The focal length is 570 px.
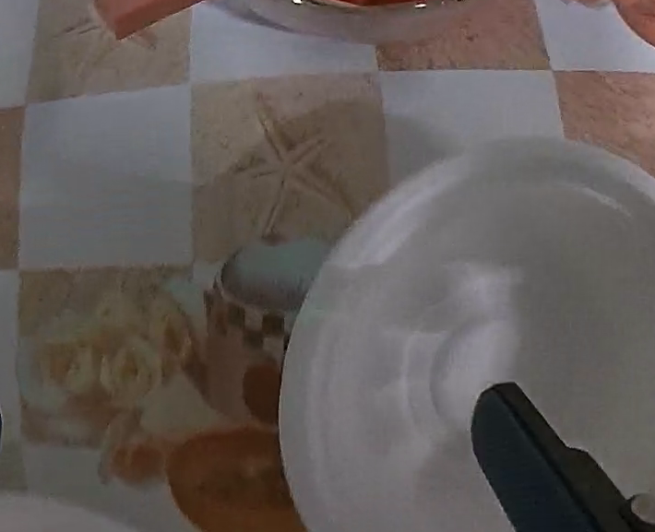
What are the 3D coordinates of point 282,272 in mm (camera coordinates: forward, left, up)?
(182, 14, -2)

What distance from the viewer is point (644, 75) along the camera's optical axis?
0.618 ft

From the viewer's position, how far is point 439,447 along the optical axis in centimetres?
17.5

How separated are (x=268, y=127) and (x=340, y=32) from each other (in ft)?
0.13

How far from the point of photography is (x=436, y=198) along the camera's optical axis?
145mm

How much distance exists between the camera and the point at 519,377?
0.582ft

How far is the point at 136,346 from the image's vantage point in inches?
7.05

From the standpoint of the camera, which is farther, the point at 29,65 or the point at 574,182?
the point at 29,65

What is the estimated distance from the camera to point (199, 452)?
0.18m

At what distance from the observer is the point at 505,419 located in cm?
9.7

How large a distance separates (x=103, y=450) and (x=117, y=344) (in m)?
0.04

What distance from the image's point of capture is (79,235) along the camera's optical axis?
18.3 cm

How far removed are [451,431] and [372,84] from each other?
0.388 feet

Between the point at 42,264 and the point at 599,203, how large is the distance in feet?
0.60

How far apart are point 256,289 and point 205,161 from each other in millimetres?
46

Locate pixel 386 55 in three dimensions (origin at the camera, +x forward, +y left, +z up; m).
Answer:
(0.189, -0.022, 0.073)

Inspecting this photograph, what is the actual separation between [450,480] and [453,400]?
0.03m

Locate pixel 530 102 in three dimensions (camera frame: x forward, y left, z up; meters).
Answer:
(0.187, -0.074, 0.056)

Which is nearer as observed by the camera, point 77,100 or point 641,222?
point 641,222

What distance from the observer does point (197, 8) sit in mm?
191
